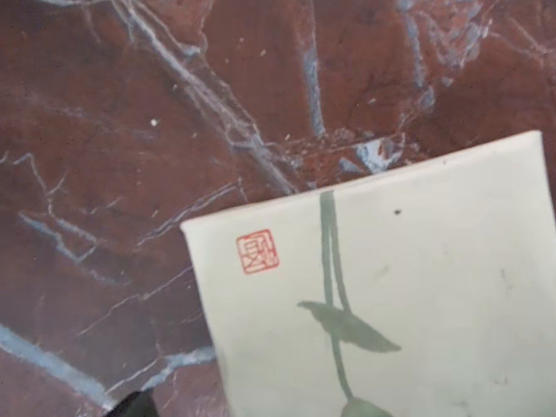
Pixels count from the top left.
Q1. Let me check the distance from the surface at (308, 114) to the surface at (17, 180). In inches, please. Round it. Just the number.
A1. 4

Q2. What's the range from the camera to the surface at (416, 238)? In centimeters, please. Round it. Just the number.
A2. 9

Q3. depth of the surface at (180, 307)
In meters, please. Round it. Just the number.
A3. 0.14

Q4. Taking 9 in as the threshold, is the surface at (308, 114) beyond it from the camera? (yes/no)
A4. no

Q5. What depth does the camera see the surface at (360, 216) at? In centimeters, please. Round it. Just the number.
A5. 10

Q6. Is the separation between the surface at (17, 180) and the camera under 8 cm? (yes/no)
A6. no

